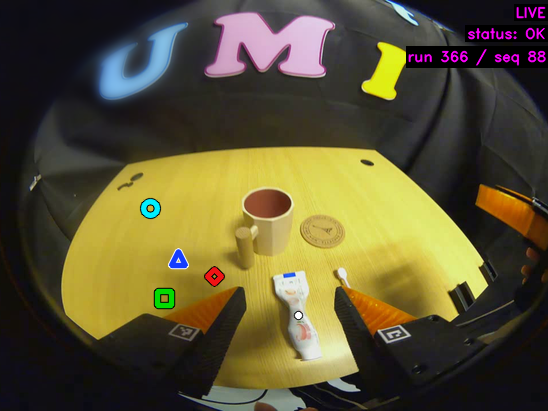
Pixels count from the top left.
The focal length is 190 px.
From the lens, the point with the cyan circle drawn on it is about 381 millimetres away.
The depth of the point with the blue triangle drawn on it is 288 millimetres.
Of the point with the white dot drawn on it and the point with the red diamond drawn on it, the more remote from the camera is the point with the red diamond drawn on it.
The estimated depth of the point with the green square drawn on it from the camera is 226 millimetres.
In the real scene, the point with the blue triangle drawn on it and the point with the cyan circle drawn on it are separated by 190 millimetres, point to point.
